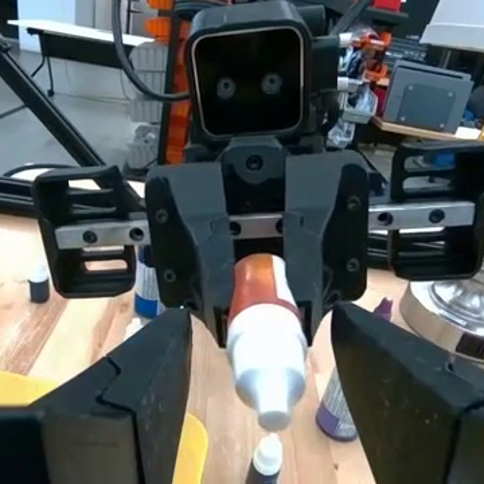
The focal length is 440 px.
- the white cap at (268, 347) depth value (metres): 0.086
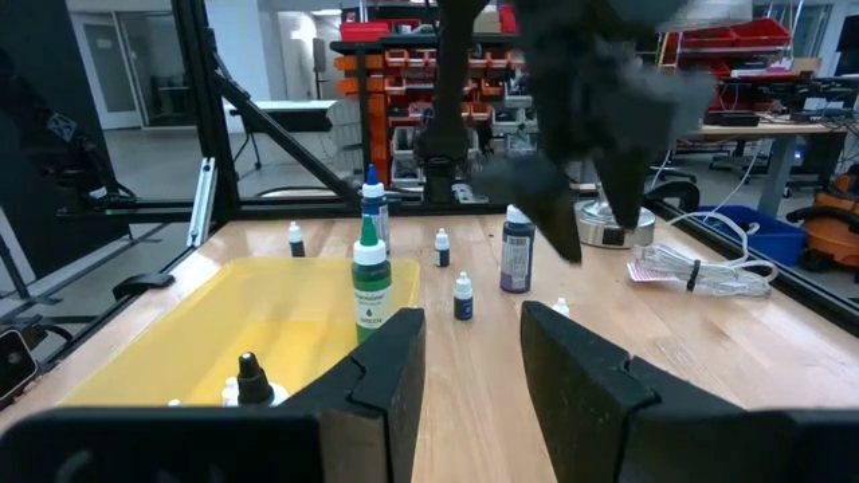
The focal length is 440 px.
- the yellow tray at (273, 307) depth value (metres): 0.435
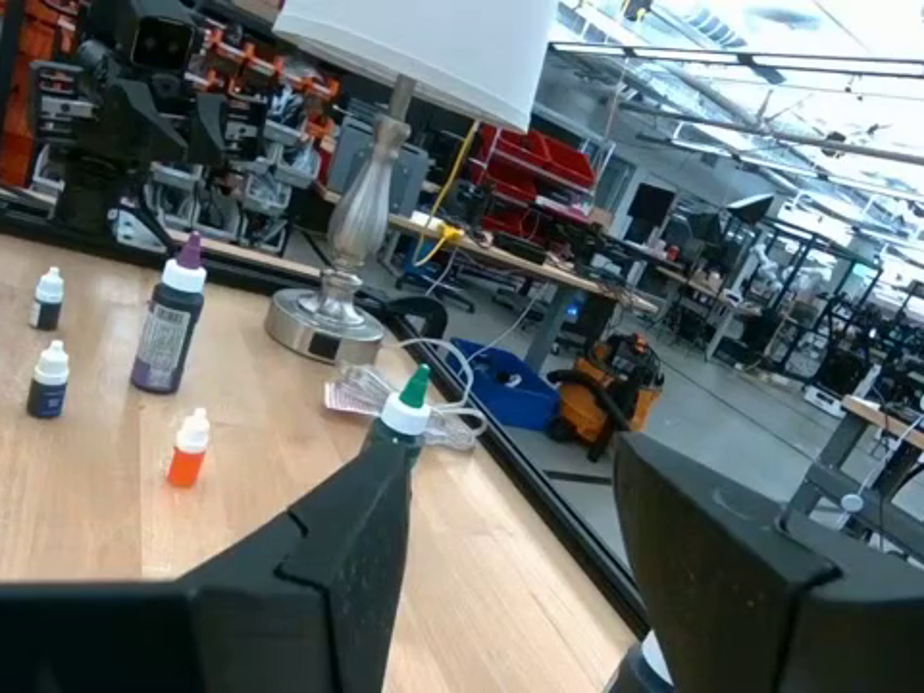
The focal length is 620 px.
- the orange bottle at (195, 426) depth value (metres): 0.361
